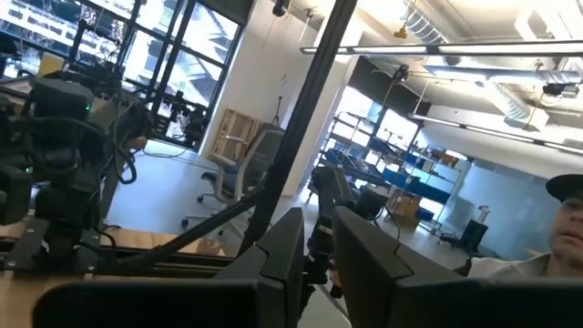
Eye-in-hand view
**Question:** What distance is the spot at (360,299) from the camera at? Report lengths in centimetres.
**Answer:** It's about 7.6 cm away.

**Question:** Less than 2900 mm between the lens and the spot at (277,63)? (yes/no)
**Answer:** No.

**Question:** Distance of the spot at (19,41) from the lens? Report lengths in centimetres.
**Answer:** 320.5 cm from the camera.

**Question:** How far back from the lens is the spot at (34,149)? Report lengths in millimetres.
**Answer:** Roughly 354 mm.

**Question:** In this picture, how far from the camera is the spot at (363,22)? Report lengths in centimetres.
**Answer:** It's 377.2 cm away.

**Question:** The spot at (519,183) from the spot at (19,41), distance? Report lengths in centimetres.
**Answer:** Straight line: 676.2 cm.

